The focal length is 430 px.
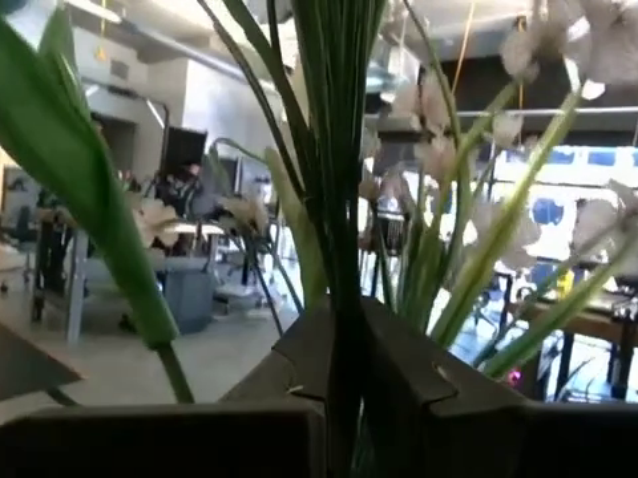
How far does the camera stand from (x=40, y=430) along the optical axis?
3.5 cm

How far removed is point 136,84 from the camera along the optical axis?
4.097m

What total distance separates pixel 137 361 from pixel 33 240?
139.9cm

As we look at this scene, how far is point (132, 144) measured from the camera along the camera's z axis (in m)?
4.114

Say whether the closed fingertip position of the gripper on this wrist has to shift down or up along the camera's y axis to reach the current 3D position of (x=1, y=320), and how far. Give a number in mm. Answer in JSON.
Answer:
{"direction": "down", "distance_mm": 563}

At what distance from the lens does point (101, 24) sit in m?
3.846

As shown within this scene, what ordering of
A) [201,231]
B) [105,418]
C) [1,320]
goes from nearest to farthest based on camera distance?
[105,418] < [1,320] < [201,231]

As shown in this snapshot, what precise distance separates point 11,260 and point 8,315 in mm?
1212

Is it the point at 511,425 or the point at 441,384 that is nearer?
the point at 511,425

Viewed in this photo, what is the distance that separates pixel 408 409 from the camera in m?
0.063

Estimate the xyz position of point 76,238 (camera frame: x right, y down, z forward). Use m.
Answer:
(-1.636, -0.005, 2.843)

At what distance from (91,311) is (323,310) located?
3836mm

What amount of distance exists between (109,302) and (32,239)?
2.454ft

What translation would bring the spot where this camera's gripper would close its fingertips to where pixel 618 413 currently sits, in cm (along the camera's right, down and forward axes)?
(1.8, -0.6, -7.4)

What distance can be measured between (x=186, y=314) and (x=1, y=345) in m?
1.186

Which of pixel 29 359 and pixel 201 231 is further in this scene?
pixel 201 231

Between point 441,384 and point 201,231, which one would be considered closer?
point 441,384

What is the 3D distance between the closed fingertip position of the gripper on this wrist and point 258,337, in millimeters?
3511

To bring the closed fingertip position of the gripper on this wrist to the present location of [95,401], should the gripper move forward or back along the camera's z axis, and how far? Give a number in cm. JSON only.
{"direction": "forward", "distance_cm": 200.0}

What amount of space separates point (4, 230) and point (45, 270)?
3.440 ft

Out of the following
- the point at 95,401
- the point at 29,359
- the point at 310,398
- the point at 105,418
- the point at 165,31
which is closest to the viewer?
the point at 105,418

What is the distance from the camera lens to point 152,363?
106.70 inches

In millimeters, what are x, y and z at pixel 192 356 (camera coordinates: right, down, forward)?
(-869, 803, 2906)

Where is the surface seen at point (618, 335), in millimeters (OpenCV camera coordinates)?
(954, 307, 1382)

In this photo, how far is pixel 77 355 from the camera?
2623 mm

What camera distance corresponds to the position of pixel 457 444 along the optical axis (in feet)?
0.157

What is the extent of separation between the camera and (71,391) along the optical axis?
2.177 meters
